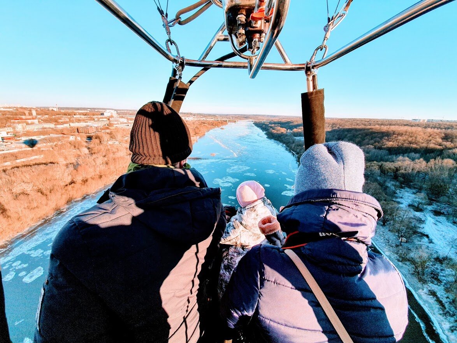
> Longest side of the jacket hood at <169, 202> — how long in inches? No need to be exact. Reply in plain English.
The longest measurement of the jacket hood at <169, 202> is around 13 inches.
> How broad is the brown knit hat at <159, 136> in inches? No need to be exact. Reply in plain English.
The brown knit hat at <159, 136> has a width of 9 inches.
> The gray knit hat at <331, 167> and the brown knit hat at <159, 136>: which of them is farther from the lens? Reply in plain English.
When the gray knit hat at <331, 167> and the brown knit hat at <159, 136> are compared by camera distance, the farther is the brown knit hat.
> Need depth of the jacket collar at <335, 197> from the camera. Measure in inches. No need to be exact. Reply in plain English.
From the viewpoint of this photo, the jacket collar at <335, 197> is 24 inches away.
